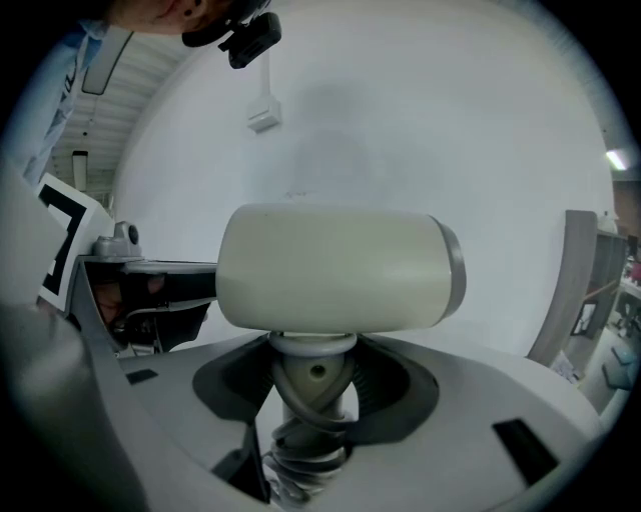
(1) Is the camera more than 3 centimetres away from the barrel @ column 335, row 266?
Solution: Yes.
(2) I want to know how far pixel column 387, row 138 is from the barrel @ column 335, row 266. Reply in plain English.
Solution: The distance is about 36.4 centimetres.
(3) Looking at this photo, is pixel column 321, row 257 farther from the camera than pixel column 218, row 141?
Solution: No.
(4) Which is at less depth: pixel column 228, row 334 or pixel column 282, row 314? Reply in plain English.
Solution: Pixel column 282, row 314, I think.
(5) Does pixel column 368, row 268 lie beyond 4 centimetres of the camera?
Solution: Yes.
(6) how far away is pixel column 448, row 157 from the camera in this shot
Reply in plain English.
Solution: 23.7 centimetres, roughly.
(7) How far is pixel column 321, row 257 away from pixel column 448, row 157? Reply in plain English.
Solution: About 39.4 centimetres.
